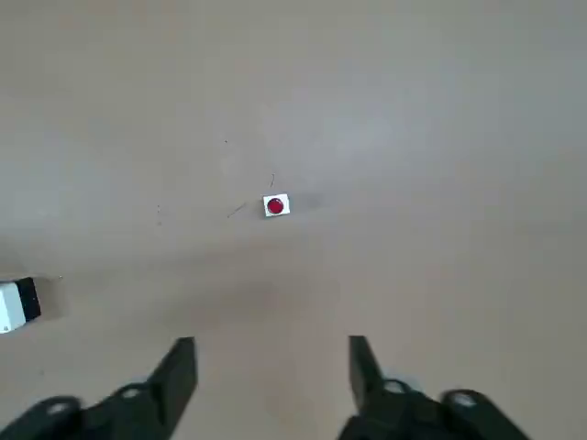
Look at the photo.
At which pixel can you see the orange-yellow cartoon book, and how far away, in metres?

I don't see any orange-yellow cartoon book in this image.

